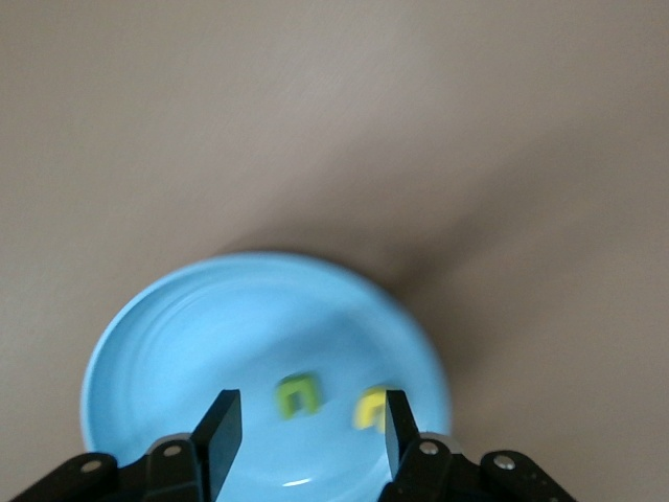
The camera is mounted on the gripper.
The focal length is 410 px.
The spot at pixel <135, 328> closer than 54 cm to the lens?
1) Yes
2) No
1) Yes
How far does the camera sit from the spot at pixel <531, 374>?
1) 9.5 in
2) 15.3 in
1) 9.5 in
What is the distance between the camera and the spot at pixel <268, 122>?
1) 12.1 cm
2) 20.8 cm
2) 20.8 cm
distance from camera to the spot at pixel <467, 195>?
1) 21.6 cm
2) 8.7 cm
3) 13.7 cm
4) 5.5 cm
1) 21.6 cm
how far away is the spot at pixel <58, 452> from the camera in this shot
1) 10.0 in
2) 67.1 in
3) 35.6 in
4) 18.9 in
1) 10.0 in
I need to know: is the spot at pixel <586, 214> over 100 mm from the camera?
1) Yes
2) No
1) Yes
